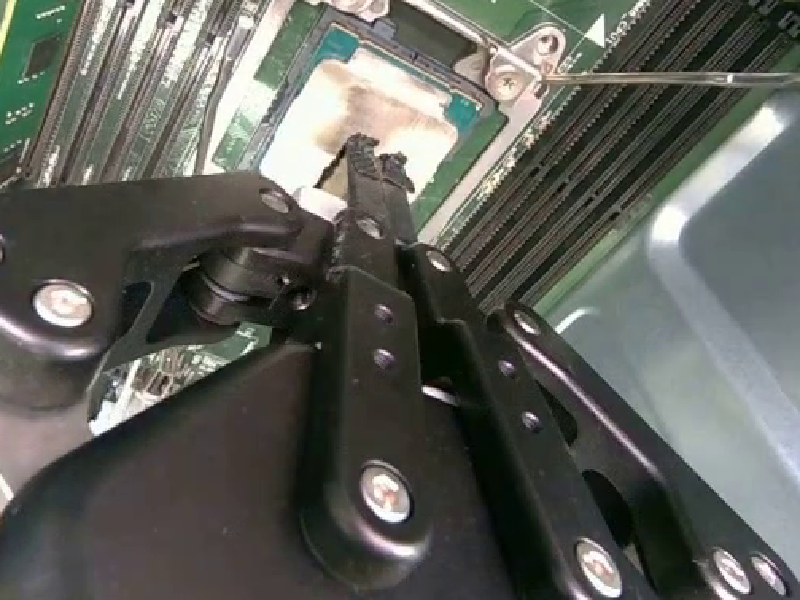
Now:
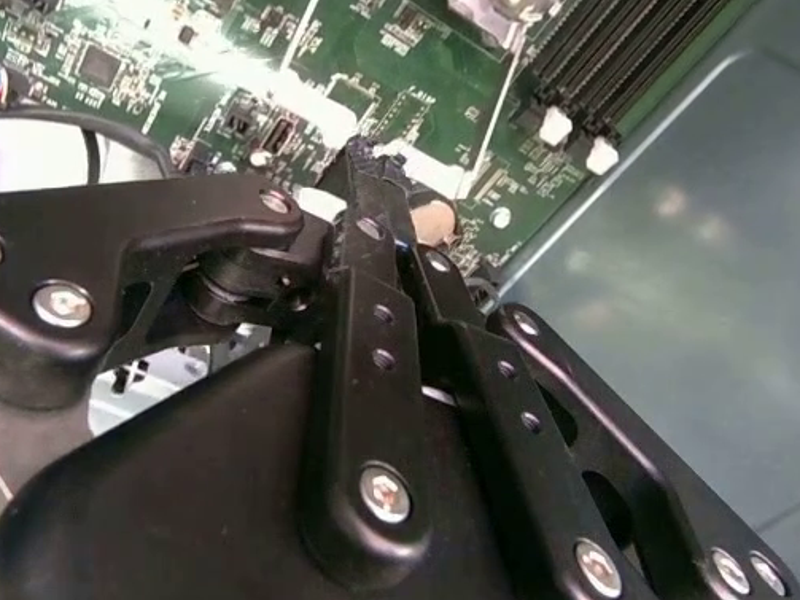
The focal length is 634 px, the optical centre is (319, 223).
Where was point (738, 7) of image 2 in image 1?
[587, 263]
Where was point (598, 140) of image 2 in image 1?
hidden
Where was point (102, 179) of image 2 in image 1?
hidden
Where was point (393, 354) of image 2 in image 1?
on the gripper
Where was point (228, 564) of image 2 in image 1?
on the gripper
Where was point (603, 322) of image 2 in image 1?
hidden
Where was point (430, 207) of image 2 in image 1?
hidden
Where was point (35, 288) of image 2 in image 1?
on the gripper
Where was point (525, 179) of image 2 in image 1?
hidden
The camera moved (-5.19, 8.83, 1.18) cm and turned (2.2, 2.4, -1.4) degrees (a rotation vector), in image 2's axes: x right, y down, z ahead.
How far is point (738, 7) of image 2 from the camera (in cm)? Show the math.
In image 1: (587, 263)
Lens distortion: small
With the camera's turn undone = (587, 263) rotated by (-2.2, -2.4, 1.4) degrees = (556, 293)
Parallax in y = 293 - 7 = 286 px
Pixels from centre = 293 - 223 = 70 px
Depth = (focal length × move down - pixels from centre × move ahead) / parallax = (634 × 8.83 - 70 × 1.18) / 286 = (5598.22 - 82.6) / 286 = 5515.62 / 286 = 19.3 cm
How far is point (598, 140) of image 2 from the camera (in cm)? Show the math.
In image 1: hidden, so can't triangulate
Estimated depth ≈ 20.2 cm
